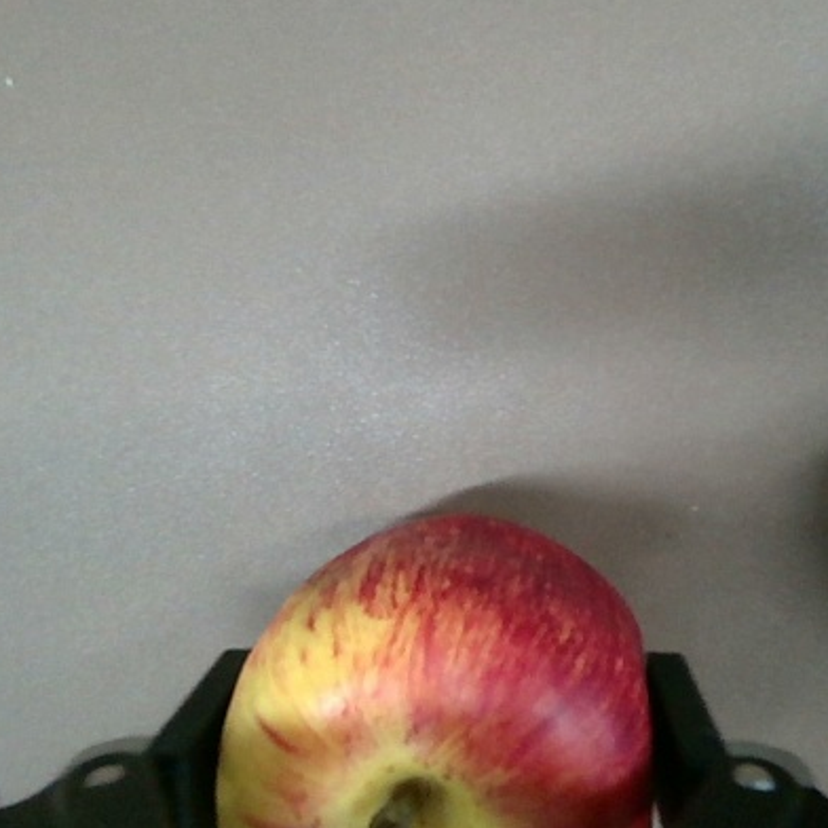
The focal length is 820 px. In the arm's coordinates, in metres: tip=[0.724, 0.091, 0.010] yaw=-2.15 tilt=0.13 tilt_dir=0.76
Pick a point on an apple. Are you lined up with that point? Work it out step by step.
Apple: at (436, 723)
Going straight down, the gripper lands at: (451, 711)
Error right in the picture ≈ 0.008 m
Error up in the picture ≈ 0.021 m
Picture right, in the arm's axes = (cos(yaw), sin(yaw)) = (cos(-2.15), sin(-2.15)) = (-0.547, -0.837)
Picture up, in the arm's axes = (-sin(yaw), cos(yaw)) = (0.837, -0.547)
Move = error right * picture right + error up * picture up = 0.008 * (-0.547, -0.837) + 0.021 * (0.837, -0.547) = (0.013, -0.018) m
Target = tip + move = (0.724, 0.091) + (0.013, -0.018) = (0.737, 0.073) m
Distance to move = sqrt(0.013^2 + (-0.018)^2) = 0.022 m
Lined up (within 0.02 m)? 0.022 >= 0.02, so no
